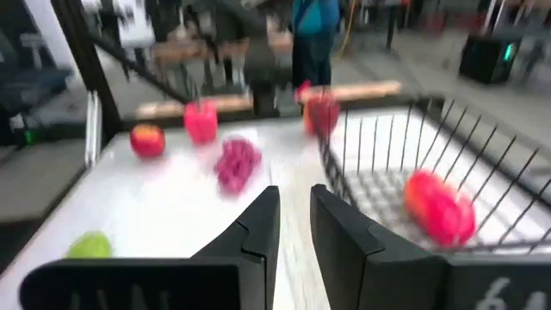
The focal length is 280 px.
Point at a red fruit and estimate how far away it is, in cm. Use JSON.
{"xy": [146, 133], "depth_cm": 53.4}
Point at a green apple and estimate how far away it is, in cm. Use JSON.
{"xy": [90, 246], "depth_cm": 32.7}
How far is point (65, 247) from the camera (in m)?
0.378
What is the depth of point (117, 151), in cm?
59.9
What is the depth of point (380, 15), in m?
4.019
